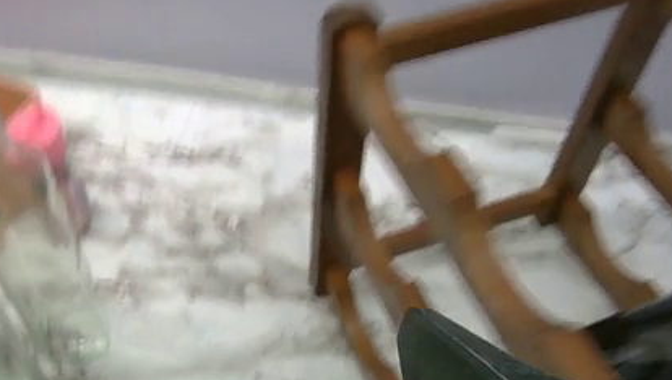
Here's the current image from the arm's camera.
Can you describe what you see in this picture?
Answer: A blurry view shows a brown wooden rack with wavy bars on a mottled white and grey surface, with a clear object and something pink at the left and dark gripper parts at the bottom right.
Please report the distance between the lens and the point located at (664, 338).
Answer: ~0.473 m
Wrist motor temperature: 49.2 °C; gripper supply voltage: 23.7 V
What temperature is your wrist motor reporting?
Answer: 49.2 °C
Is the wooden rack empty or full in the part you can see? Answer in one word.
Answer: Empty
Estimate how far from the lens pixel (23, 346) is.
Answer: ~0.527 m
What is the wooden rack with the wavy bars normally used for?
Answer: It is normally used for holding bottles, such as wine, on their sides.
